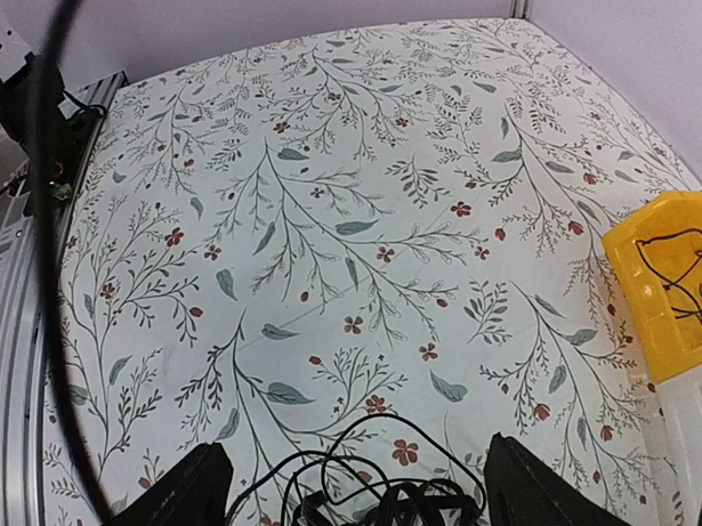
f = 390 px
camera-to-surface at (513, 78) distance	43.3 cm
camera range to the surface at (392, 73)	44.1 cm
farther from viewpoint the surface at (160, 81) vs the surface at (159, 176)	the surface at (160, 81)
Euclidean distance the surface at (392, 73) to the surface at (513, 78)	15.8 cm
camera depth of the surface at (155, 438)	22.5 cm
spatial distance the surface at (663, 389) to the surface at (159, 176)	47.5 cm
